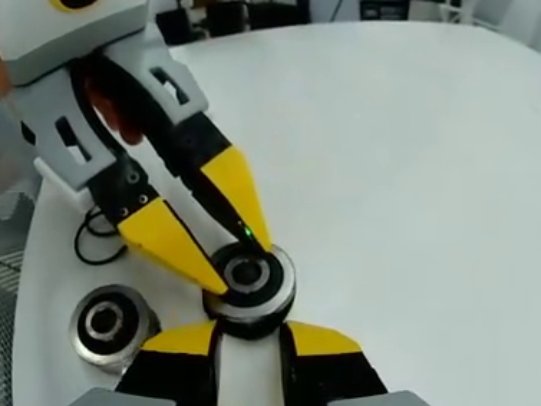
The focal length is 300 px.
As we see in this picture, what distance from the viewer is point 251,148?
23.0 centimetres

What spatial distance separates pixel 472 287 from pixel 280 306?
10.6 cm

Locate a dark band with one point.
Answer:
(274,313)

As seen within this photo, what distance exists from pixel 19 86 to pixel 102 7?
5.1 centimetres

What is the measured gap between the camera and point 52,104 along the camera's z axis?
99 millimetres

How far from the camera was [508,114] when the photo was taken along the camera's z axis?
26.6cm

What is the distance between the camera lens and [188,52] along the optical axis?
435 mm

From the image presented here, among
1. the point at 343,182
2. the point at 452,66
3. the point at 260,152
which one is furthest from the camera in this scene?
the point at 452,66

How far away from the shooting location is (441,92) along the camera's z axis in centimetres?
29.8

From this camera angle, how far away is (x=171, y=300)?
0.142m

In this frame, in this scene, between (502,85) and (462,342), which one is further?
(502,85)

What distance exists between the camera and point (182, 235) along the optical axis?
0.383 ft

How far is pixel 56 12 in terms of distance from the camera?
6.8 centimetres

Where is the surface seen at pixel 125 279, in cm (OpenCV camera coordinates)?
(-7.9, 4.4, 15.0)

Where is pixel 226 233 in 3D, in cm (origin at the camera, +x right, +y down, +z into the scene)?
(-2.5, 1.7, 17.2)

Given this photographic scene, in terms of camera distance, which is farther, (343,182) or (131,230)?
(343,182)

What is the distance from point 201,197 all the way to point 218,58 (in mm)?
335

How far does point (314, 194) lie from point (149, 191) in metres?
0.108
